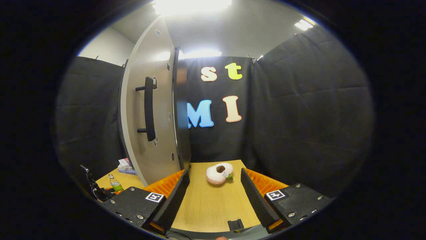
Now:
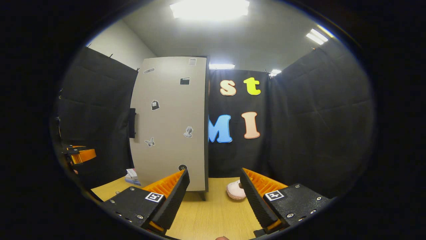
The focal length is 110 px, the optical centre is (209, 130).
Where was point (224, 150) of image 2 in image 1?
[206, 134]
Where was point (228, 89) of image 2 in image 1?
[208, 75]
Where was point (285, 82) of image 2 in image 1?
[266, 66]
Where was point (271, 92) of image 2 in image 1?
[253, 76]
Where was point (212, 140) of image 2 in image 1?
[195, 125]
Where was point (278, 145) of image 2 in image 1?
[260, 128]
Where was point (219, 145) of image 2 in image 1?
[201, 129]
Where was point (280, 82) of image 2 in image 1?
[262, 66]
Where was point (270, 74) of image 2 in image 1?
[253, 59]
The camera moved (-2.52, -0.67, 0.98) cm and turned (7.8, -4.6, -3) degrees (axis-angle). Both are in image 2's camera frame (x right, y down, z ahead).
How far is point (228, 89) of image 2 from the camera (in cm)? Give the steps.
Match in image 1: (208, 75)
Lens distortion: too large to triangulate
Depth by eye ≈ 31.1 cm
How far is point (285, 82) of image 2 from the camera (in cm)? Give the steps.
Match in image 1: (266, 66)
Lens distortion: too large to triangulate
Depth by eye ≈ 22.6 cm
